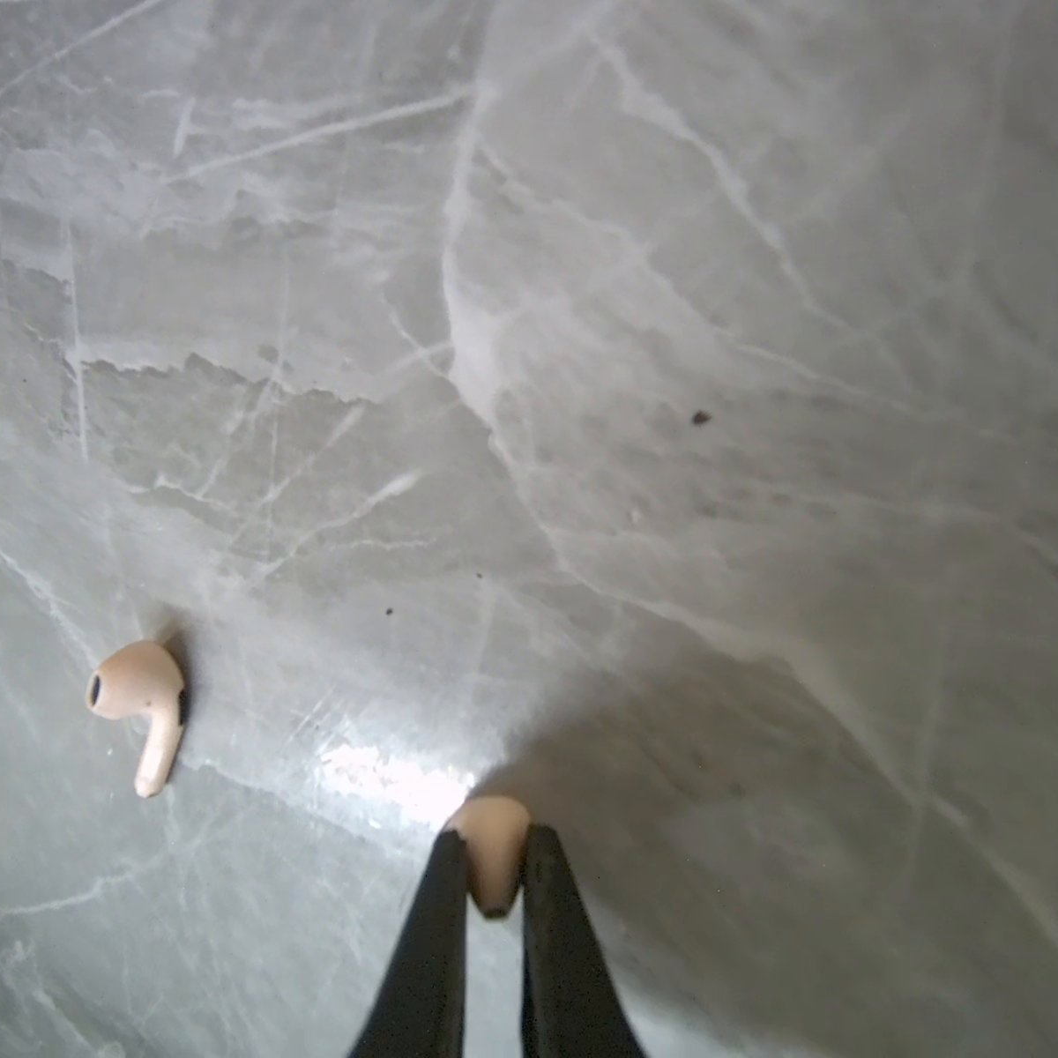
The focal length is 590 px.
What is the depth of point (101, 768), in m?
0.141
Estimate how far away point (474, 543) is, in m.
0.105
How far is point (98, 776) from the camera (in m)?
0.142
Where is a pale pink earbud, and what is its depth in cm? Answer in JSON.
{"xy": [137, 681], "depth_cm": 12.0}
